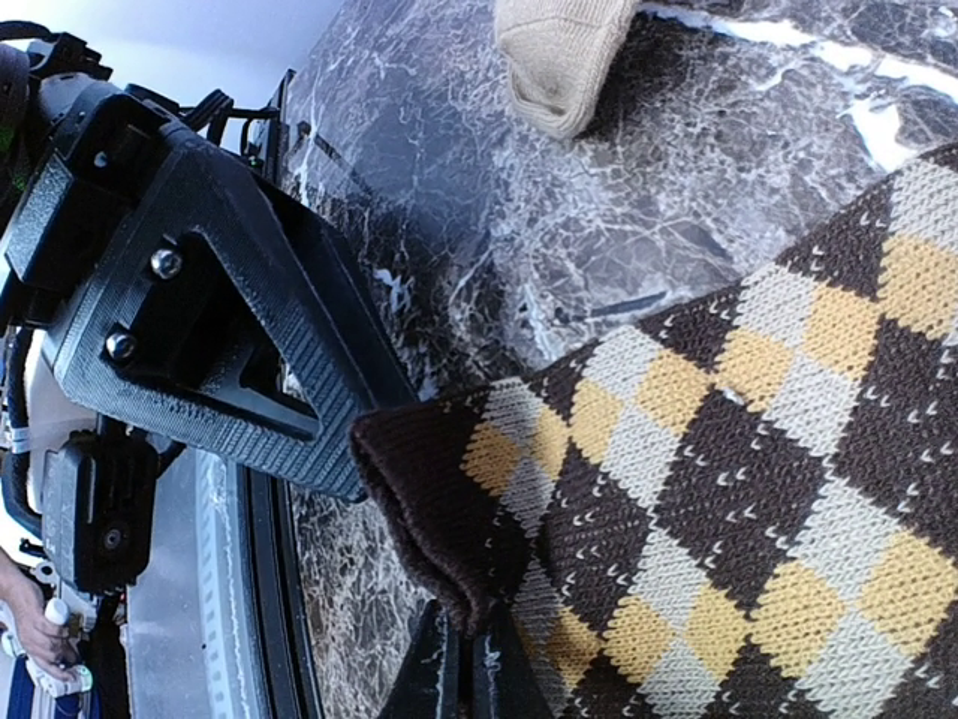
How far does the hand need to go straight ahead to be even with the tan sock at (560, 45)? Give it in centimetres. 4.7 centimetres
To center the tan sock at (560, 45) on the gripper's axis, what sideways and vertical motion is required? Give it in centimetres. Right: 1.9 centimetres and up: 10.6 centimetres
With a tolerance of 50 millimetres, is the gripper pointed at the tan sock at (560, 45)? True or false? False
